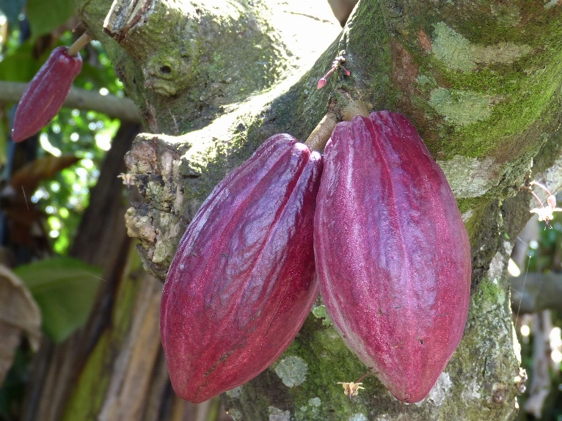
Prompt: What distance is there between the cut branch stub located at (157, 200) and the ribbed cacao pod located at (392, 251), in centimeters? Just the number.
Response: 17.5

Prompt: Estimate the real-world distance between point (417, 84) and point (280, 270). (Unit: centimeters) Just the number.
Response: 12.7

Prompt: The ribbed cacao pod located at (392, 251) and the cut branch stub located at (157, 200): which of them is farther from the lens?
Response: cut branch stub

